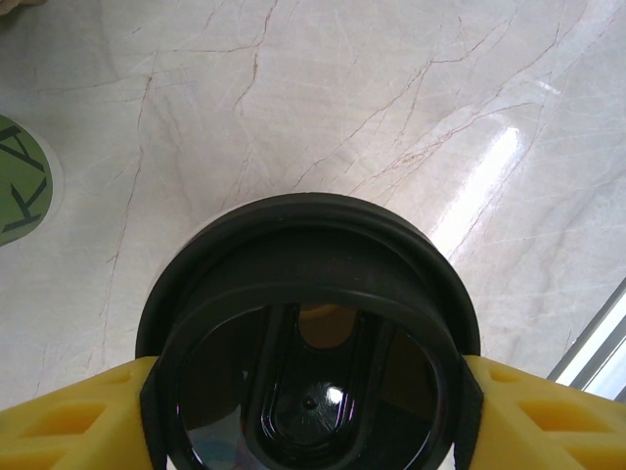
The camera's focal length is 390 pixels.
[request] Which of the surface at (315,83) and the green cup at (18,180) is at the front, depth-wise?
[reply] The green cup at (18,180)
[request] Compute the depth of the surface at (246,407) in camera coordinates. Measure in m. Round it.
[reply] 0.09 meters
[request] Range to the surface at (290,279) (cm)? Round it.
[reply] 7 centimeters
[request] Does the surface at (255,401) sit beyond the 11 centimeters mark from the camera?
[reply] No
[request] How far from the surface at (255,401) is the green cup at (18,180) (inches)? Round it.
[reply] 6 inches
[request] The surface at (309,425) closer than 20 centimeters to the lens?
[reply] Yes
